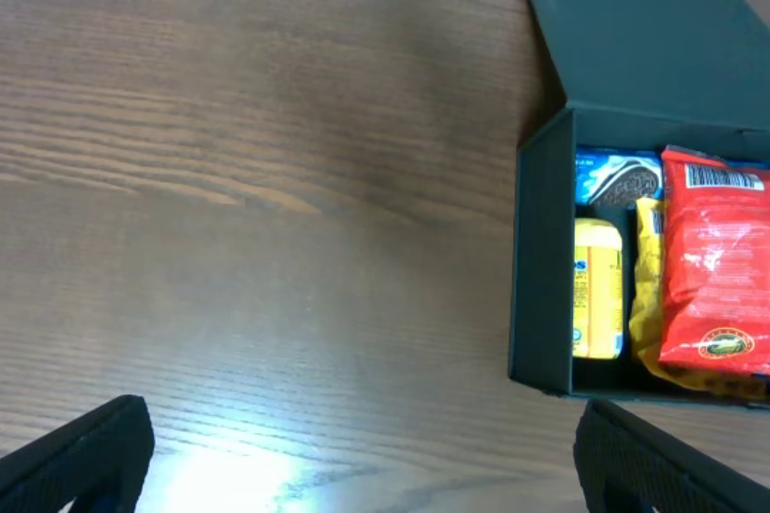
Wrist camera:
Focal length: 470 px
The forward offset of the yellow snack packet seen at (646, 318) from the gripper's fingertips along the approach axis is 8 in.
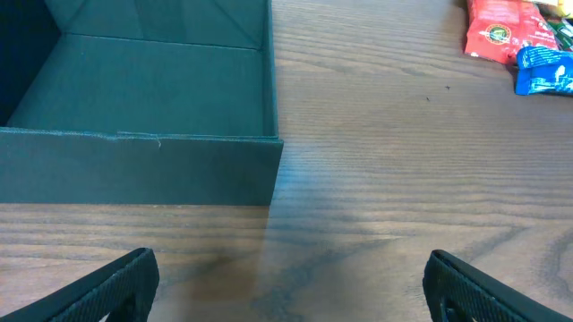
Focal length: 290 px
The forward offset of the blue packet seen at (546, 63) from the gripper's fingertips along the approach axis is 11 in.
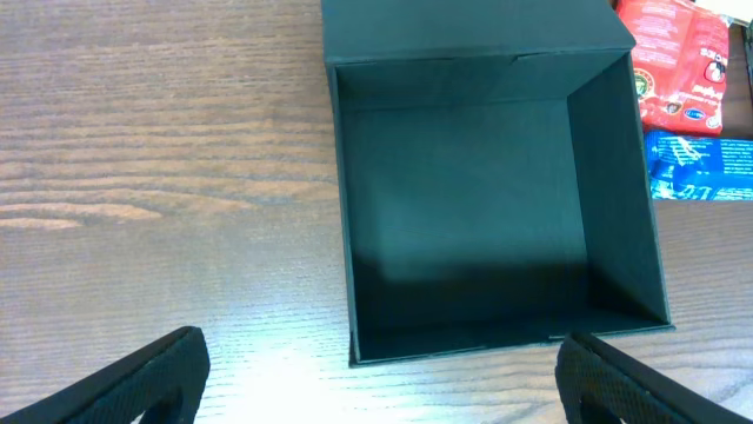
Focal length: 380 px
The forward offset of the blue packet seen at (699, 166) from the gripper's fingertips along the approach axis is 8 in.
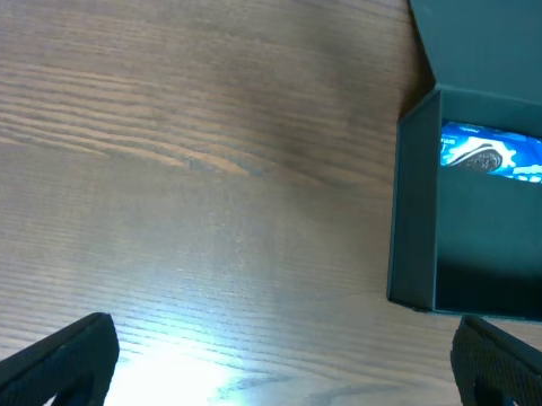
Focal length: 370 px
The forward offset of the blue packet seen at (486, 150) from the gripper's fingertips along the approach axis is 10 in.
